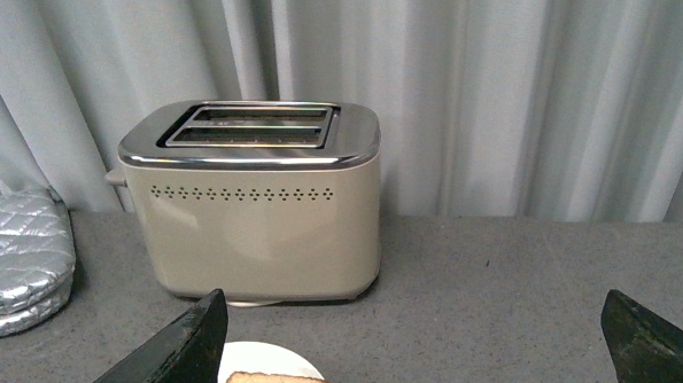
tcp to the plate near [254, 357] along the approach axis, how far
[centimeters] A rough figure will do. 21 cm
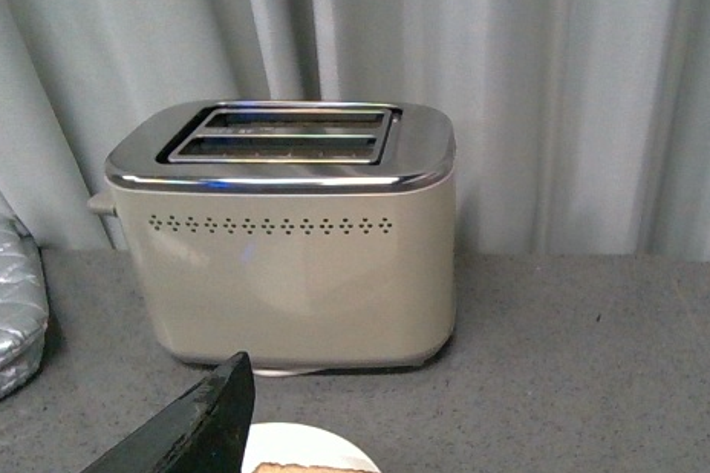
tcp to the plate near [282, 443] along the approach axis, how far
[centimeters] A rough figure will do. 21 cm
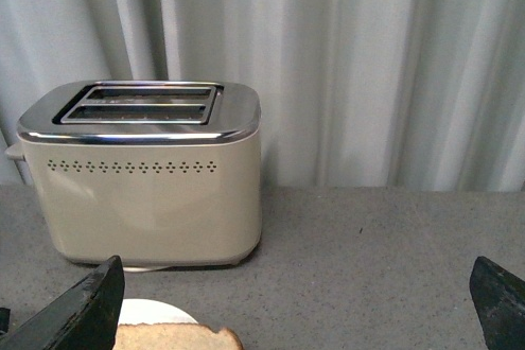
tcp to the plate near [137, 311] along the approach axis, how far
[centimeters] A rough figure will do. 22 cm
